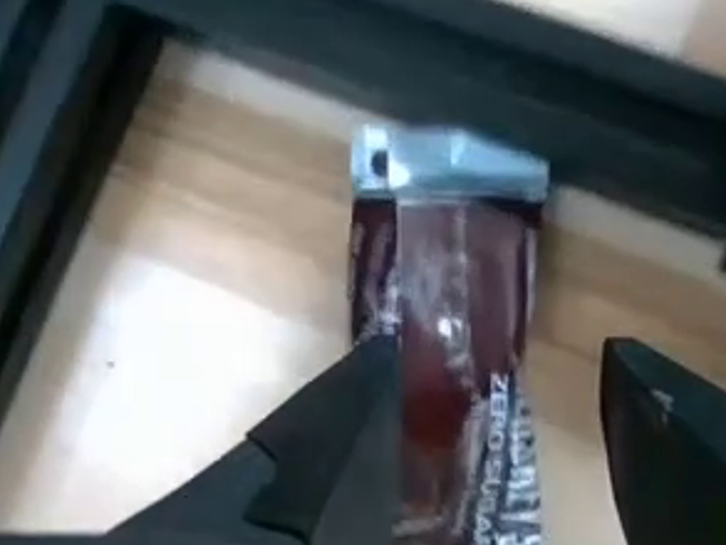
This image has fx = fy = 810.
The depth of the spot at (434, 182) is 12.2 centimetres.
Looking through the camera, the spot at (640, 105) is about 11.4 centimetres away.
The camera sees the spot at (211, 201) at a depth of 14.2 centimetres.
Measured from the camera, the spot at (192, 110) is 14.4 centimetres away.
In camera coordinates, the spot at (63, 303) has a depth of 14.7 centimetres.
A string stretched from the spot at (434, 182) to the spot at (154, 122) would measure 5.4 centimetres.
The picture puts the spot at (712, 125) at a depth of 10.8 centimetres.
